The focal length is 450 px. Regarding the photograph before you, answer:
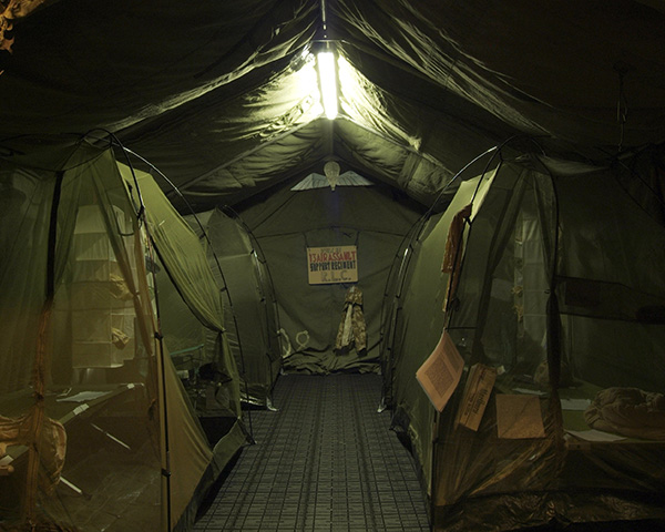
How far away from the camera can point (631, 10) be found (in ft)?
3.92

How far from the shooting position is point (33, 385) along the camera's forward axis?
1.85 meters

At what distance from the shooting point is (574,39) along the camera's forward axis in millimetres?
1362

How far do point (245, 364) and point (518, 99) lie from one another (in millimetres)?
3298

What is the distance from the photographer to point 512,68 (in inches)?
64.2

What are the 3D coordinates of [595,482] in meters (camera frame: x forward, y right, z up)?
(2.12, 1.24, -1.02)

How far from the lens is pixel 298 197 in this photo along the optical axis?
585 centimetres

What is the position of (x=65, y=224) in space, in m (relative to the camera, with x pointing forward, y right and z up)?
(1.96, -1.16, 0.18)

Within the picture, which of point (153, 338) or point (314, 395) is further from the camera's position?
point (314, 395)

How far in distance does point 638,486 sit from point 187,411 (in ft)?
7.27

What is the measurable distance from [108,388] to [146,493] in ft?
1.73

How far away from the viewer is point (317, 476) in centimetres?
290

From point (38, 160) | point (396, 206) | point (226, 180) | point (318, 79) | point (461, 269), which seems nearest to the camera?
point (38, 160)

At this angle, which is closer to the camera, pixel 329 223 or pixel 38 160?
pixel 38 160

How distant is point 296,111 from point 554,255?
244 cm

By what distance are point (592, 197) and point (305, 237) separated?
396 cm

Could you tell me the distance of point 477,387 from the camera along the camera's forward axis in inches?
83.6

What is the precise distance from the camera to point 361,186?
229 inches

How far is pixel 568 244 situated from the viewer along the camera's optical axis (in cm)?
235

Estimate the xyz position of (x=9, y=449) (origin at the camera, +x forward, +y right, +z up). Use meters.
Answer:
(1.77, -1.27, -0.72)

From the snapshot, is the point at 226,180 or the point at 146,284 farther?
the point at 226,180

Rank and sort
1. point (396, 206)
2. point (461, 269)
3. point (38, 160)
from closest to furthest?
point (38, 160) → point (461, 269) → point (396, 206)

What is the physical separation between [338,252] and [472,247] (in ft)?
11.9
